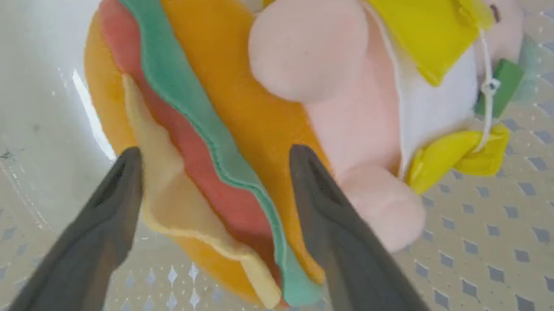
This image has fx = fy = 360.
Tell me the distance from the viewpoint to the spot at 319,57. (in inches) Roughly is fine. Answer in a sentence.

From where the picture was taken, the spot at 319,57 is about 4 in away.

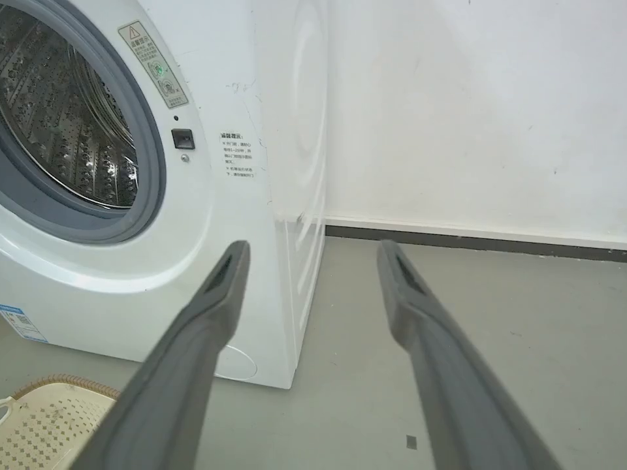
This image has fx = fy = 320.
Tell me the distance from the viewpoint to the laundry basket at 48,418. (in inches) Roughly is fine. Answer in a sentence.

From where the picture was taken, the laundry basket at 48,418 is about 19 in away.

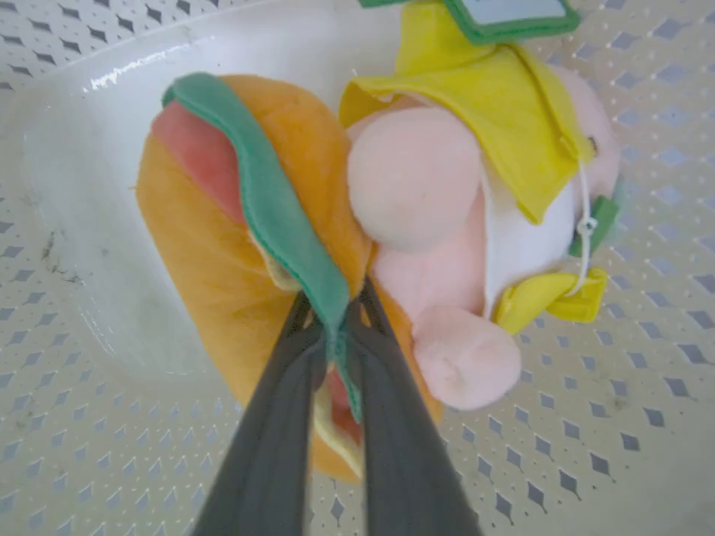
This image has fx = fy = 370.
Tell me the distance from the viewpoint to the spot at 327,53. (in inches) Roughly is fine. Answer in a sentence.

From where the picture was taken, the spot at 327,53 is about 6 in away.

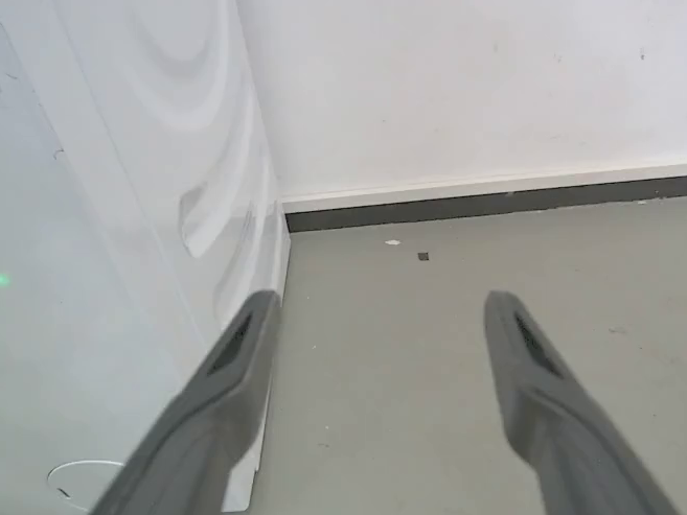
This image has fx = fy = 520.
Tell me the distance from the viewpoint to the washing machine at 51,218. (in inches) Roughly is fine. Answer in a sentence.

From where the picture was taken, the washing machine at 51,218 is about 11 in away.

